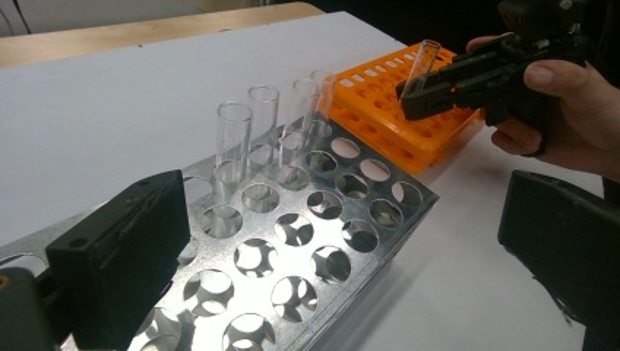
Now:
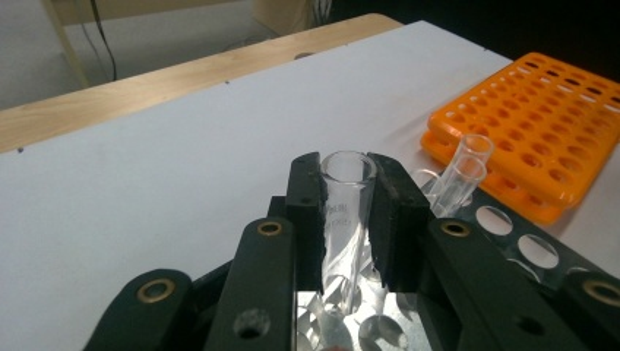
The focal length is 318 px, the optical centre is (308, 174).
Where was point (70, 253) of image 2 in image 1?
out of view
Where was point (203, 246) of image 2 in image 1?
[95, 184]
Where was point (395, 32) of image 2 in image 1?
[316, 18]
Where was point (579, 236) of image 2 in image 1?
[444, 186]
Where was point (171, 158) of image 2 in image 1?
[70, 108]
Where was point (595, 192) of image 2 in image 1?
[463, 155]
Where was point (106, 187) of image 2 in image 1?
out of view
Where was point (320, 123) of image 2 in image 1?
[231, 88]
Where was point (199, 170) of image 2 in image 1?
[99, 120]
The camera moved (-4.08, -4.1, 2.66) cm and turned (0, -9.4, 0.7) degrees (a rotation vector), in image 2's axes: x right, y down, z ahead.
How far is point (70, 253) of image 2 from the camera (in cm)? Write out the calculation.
In image 1: out of view, so can't triangulate
Depth by eye ≈ 20.7 cm
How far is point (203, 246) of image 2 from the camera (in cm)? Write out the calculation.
In image 1: (95, 184)
Lens distortion: small
With the camera's turn undone = (95, 184) rotated by (0, 9.4, -0.7) degrees = (164, 185)
Disparity in y = 185 - 246 = -61 px
Pixels from centre = 185 - 174 = 11 px
Depth = (focal length * move down - pixels from centre * move ahead) / disparity = (318 * (-4.1) - 11 * 2.66) / (-61) = (-1303.8 - 29.26) / (-61) = -1333.06 / (-61) = 21.9 cm
